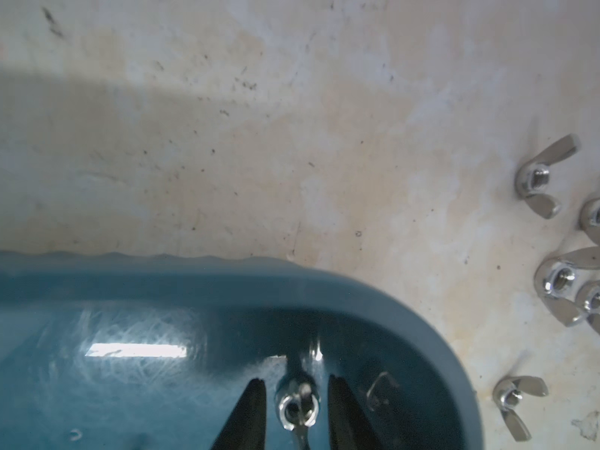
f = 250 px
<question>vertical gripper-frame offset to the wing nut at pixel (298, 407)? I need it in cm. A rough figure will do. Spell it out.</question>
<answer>Down two centimetres</answer>
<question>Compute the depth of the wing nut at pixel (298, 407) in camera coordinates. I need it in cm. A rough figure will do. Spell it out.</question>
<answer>Eleven centimetres</answer>
